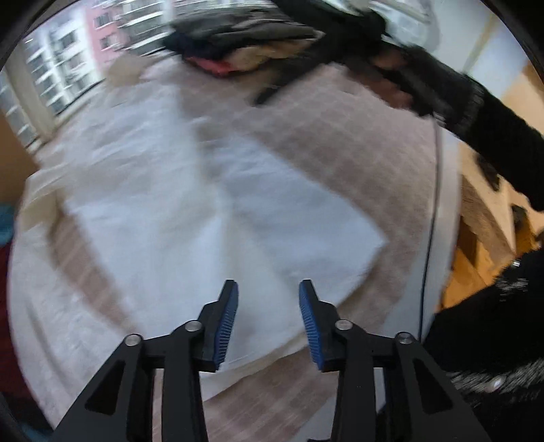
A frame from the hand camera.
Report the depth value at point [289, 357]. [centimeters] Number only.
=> 16.3
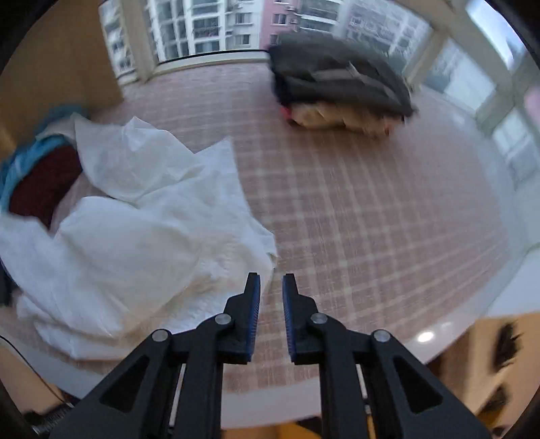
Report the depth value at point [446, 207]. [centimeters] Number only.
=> 42.4
